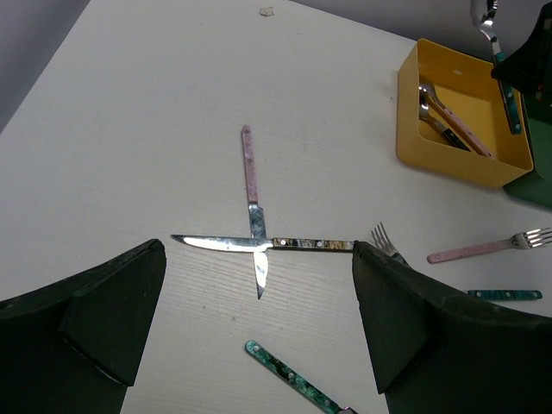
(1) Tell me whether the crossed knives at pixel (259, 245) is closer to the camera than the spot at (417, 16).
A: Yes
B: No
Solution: A: Yes
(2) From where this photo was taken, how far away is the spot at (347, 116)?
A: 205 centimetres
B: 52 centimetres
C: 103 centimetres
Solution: B: 52 centimetres
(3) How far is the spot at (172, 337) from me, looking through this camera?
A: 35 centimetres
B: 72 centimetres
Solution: A: 35 centimetres
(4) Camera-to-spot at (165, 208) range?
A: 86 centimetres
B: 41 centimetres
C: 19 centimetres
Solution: B: 41 centimetres
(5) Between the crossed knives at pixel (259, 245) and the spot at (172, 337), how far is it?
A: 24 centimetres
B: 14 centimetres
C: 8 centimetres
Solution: B: 14 centimetres
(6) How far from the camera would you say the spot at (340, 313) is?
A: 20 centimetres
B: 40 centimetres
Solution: B: 40 centimetres
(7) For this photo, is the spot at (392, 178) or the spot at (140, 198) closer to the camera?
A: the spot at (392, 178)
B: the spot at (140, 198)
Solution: B: the spot at (140, 198)
